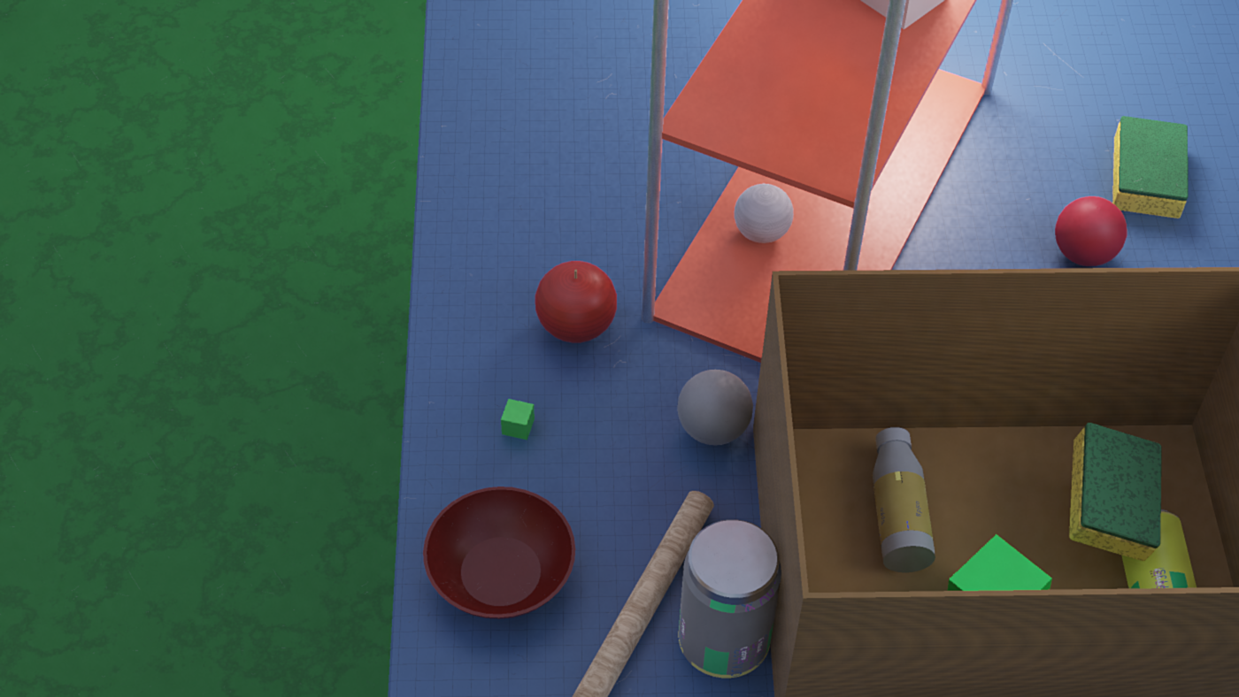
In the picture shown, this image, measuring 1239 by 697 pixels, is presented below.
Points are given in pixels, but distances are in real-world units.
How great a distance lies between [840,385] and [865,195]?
206mm

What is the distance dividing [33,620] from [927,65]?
1.299 m

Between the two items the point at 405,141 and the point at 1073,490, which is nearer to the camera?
the point at 1073,490

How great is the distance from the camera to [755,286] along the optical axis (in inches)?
69.07

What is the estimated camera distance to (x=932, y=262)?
178.5cm

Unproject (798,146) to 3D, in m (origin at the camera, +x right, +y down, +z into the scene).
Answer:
(0.148, -0.167, 1.529)

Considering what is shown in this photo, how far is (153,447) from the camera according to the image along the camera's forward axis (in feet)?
7.844

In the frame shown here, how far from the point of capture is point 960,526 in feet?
5.251

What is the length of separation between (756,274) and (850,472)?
234 millimetres

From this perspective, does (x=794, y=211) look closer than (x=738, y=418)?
No

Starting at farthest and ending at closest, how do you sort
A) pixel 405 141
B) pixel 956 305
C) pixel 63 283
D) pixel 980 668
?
pixel 405 141 → pixel 63 283 → pixel 956 305 → pixel 980 668

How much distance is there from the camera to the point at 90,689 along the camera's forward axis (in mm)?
2182

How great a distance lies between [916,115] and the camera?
1894 millimetres

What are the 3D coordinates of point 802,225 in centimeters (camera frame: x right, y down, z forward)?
(17.8, -11.9, 180.1)

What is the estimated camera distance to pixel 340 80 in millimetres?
2800

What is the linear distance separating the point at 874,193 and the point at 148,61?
141.4cm

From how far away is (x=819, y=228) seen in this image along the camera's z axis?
1.799 m

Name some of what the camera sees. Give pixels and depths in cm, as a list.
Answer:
- bowl (499,552): 157.7 cm
